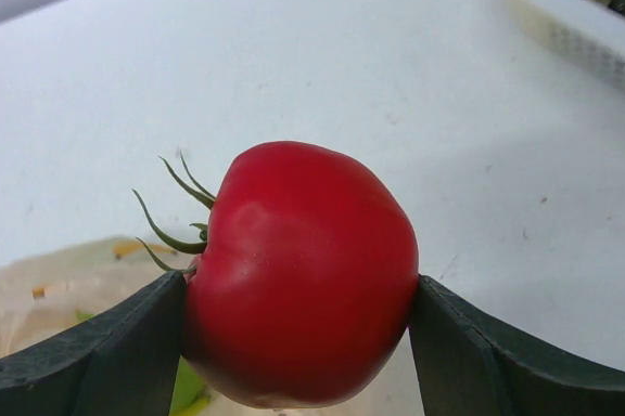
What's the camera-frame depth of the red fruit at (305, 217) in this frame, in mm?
The red fruit at (305, 217) sits about 120mm away.
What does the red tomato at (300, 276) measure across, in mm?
Something like 58mm.
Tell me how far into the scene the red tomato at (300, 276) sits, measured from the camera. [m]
Somewhere near 0.116m.
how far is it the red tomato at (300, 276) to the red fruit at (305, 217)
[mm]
I'd say 15mm.
